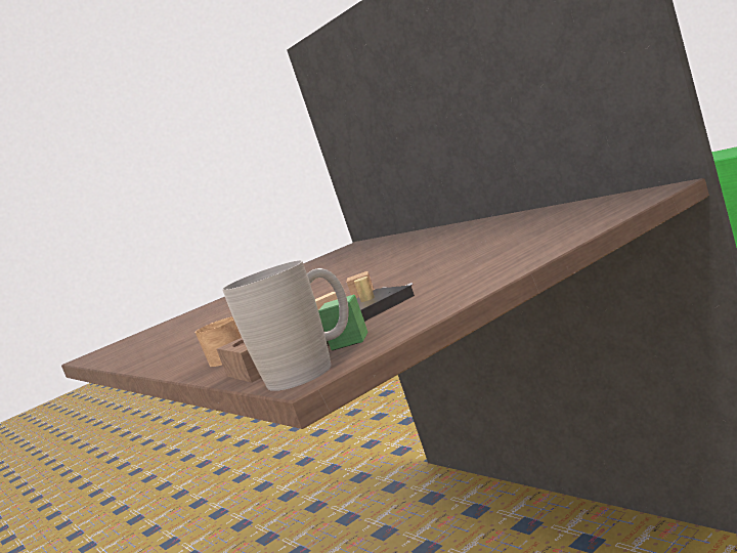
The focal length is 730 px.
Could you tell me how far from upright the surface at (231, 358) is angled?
0 deg.
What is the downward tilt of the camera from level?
9 deg.
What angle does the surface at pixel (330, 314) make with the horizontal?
89 deg.
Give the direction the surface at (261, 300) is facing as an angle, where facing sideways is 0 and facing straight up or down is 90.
1 deg.
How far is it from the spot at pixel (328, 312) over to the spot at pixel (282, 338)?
108 millimeters.
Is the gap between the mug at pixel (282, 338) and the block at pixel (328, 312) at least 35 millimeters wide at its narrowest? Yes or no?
No.
